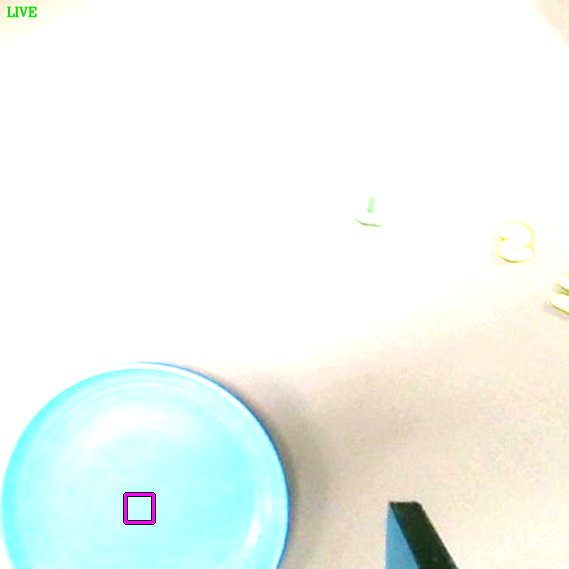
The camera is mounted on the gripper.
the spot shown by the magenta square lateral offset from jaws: left by 5.7 centimetres
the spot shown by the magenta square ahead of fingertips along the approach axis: 29.1 centimetres
